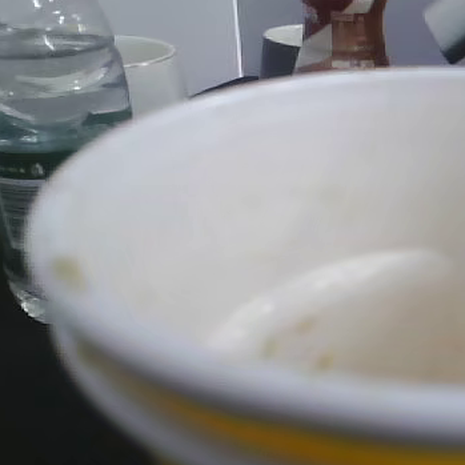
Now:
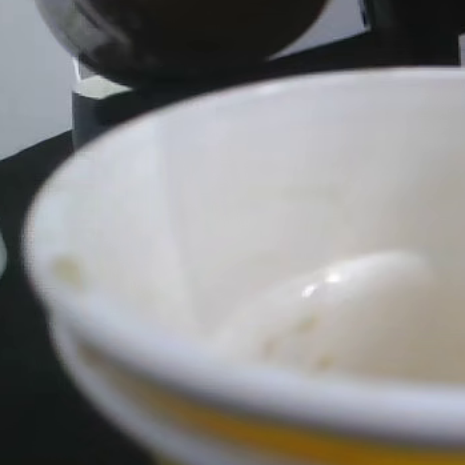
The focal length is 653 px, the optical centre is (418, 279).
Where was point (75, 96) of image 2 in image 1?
[266, 42]
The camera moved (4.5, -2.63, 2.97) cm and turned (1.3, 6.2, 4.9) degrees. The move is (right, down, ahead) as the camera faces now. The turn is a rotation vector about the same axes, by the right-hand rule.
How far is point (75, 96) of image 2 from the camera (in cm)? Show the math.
Match in image 1: (266, 42)
Lens distortion: small
Corrected for the turn = (266, 42) rotated by (-1.3, -6.2, -4.9) degrees = (171, 68)
Shift in x = 171 − 75 = 96 px
Pixels from centre = 171 − 418 = -247 px
Depth = (focal length × move right − pixels from centre × move ahead) ÷ shift = (653 × 4.5 − (-247) × 2.97) ÷ 96 = (2938.5 − (-733.59)) ÷ 96 = 3672.09 ÷ 96 = 38.3 cm
